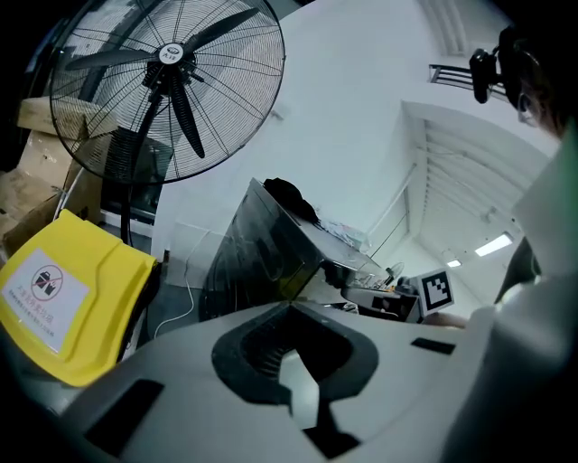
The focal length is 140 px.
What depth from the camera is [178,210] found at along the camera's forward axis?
67.3cm

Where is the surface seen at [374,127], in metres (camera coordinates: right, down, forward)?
(0.762, -0.943, 0.915)

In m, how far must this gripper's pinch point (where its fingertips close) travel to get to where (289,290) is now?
0.120

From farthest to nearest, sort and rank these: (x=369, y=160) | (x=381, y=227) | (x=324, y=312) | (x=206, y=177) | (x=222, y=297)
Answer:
(x=381, y=227) > (x=369, y=160) > (x=206, y=177) > (x=222, y=297) > (x=324, y=312)

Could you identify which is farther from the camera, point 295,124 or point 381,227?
point 381,227

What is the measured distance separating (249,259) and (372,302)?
0.981 feet

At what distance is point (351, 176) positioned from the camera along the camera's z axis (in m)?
1.124

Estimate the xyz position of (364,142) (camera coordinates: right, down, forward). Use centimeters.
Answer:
(65.7, -79.4, 96.7)

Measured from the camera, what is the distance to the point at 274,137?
70.5 centimetres

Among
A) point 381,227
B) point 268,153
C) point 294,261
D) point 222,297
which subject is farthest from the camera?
point 381,227

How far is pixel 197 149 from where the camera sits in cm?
38.2

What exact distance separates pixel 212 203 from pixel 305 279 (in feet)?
2.559

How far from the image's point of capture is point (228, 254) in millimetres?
503

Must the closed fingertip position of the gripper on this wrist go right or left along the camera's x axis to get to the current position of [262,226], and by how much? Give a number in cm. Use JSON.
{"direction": "left", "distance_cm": 7.8}

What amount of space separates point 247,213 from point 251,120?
374mm

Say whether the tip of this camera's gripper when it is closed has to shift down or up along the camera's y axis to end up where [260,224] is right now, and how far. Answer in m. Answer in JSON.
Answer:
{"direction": "up", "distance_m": 0.077}

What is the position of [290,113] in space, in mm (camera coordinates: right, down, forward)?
(9, -710, 651)

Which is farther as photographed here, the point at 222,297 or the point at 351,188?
the point at 351,188

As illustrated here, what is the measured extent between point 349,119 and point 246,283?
4.024 ft

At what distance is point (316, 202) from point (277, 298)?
0.987 m

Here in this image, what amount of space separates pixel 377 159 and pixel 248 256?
153.0 cm

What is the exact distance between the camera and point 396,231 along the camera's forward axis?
3082 millimetres

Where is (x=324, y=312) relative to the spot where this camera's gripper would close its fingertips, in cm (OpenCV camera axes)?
(1.7, 0.2, -2.5)

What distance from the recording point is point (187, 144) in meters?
0.381

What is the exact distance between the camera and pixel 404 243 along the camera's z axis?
13.330 ft

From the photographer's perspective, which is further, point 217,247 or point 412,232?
point 412,232

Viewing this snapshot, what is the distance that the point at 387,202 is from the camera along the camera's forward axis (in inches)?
68.26
